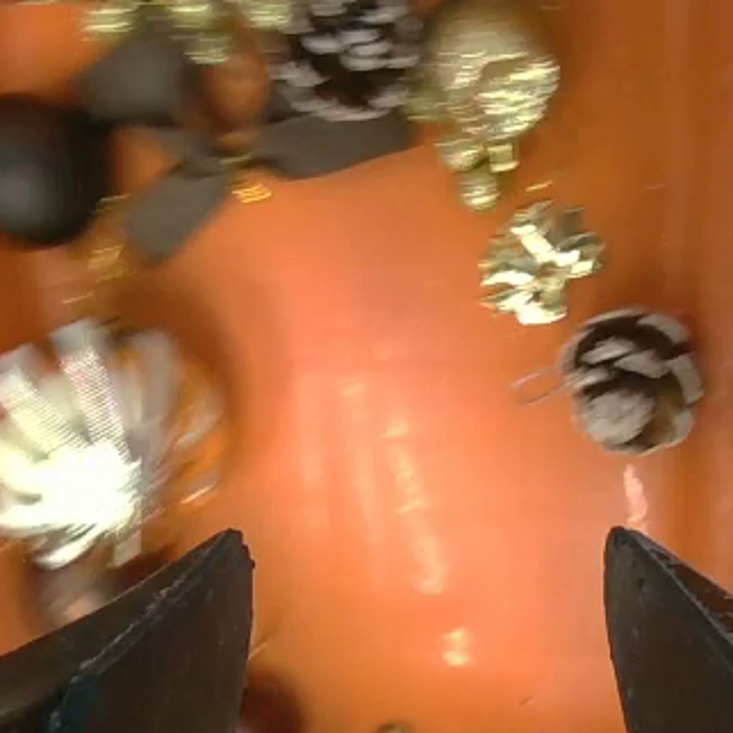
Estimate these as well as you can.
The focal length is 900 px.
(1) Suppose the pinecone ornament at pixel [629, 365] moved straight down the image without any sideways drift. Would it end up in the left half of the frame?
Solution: no
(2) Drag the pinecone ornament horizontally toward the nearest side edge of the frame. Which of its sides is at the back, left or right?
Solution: left
